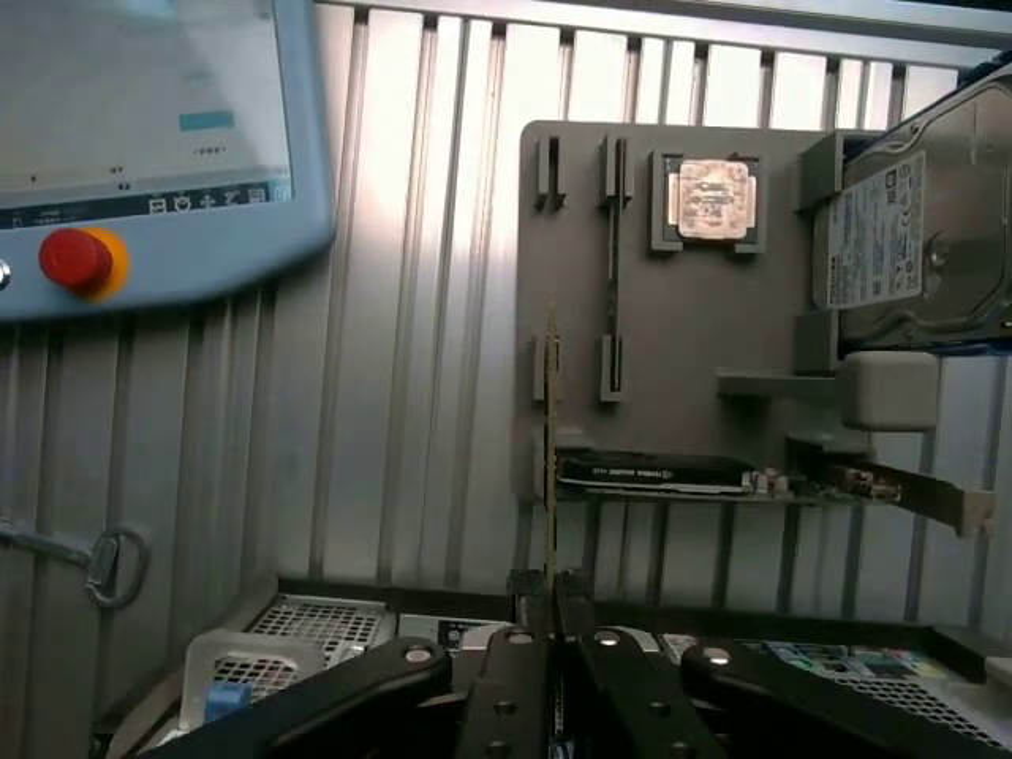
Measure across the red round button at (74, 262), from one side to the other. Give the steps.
Actual span ≈ 2.7 cm
Edge pixels: (63, 285), (88, 234)
Span in pixels = √((88 - 63)² + (285 - 234)²) = 57 px
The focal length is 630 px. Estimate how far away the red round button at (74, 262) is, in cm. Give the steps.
Depth = focal length × actual span / span in pixels = 630 × 2.7 / 57 = 29.8 cm
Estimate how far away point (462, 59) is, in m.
0.36
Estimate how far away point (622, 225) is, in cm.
35.4
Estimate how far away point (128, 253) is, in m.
0.32
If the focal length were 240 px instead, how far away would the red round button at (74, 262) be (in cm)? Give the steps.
Depth = focal length × actual span / span in pixels = 240 × 2.7 / 57 = 11.4 cm
